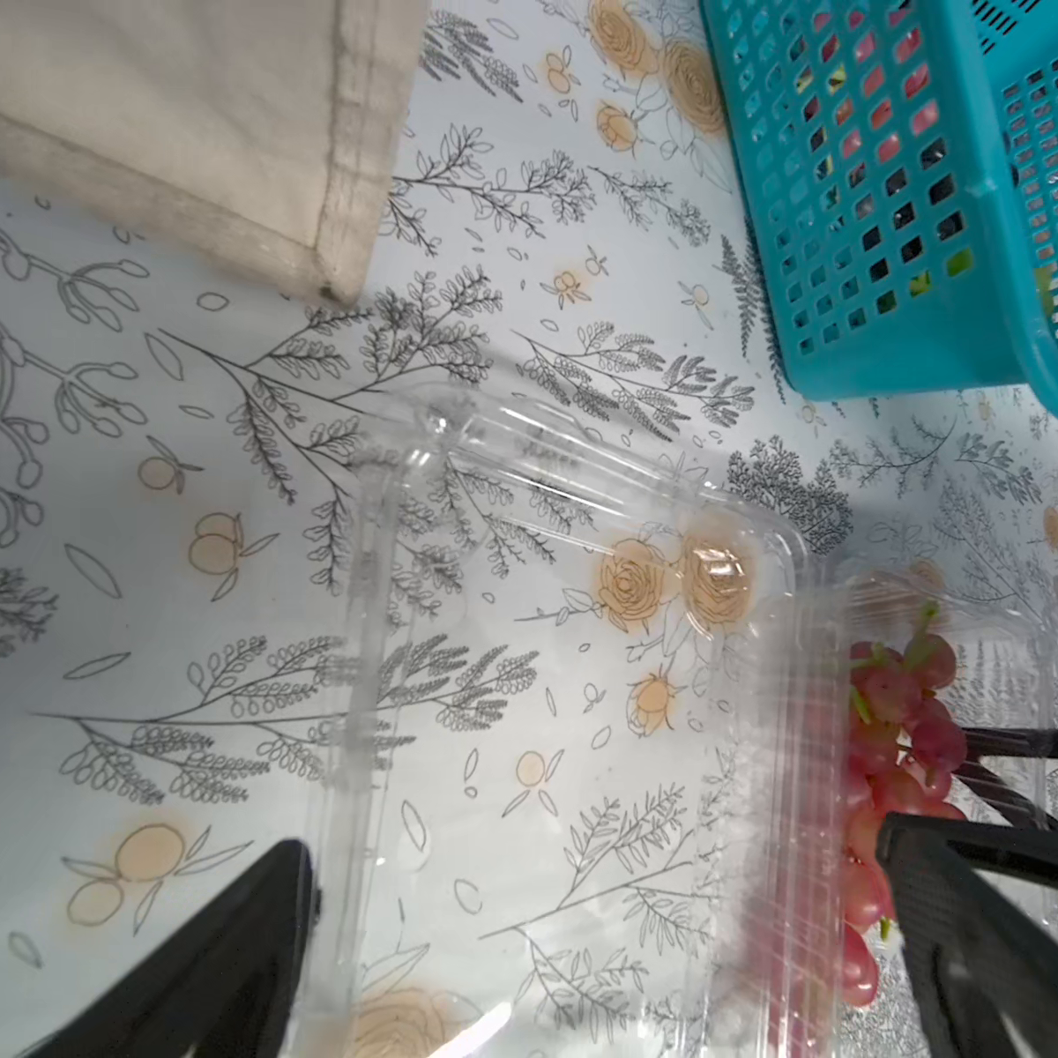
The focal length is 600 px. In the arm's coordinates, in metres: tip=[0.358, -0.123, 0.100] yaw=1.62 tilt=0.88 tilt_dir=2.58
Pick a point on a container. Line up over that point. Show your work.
Container: at (620, 699)
Spot straight below the gripper: (428, 784)
Offset right in the picture ≈ 0.063 m
Offset up in the picture ≈ 0.018 m
Picture right, in the arm's axes = (cos(yaw), sin(yaw)) = (cos(1.62), sin(1.62)) = (-0.049, 0.999)
Picture up, in the arm's axes = (-sin(yaw), cos(yaw)) = (-0.999, -0.049)
Move = offset right * picture right + offset up * picture up = 0.063 * (-0.049, 0.999) + 0.018 * (-0.999, -0.049) = (-0.021, 0.062) m
Goal = tip + move = (0.358, -0.123) + (-0.021, 0.062) = (0.337, -0.061) m
Distance to move = sqrt((-0.021)^2 + 0.062^2) = 0.065 m
Lined up before moving (within 0.02 m)? 0.065 >= 0.02, so no
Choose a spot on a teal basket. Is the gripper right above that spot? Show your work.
Teal basket: at (985, 167)
Spot straight below the gripper: (428, 784)
Offset right in the picture ≈ 0.101 m
Offset up in the picture ≈ 0.147 m
Picture right, in the arm's axes = (cos(yaw), sin(yaw)) = (cos(1.62), sin(1.62)) = (-0.049, 0.999)
Picture up, in the arm's axes = (-sin(yaw), cos(yaw)) = (-0.999, -0.049)
Move = offset right * picture right + offset up * picture up = 0.101 * (-0.049, 0.999) + 0.147 * (-0.999, -0.049) = (-0.152, 0.094) m
Goal = tip + move = (0.358, -0.123) + (-0.152, 0.094) = (0.206, -0.029) m
Distance to move = sqrt((-0.152)^2 + 0.094^2) = 0.179 m
Lined up (within 0.02 m)? 0.179 >= 0.02, so no
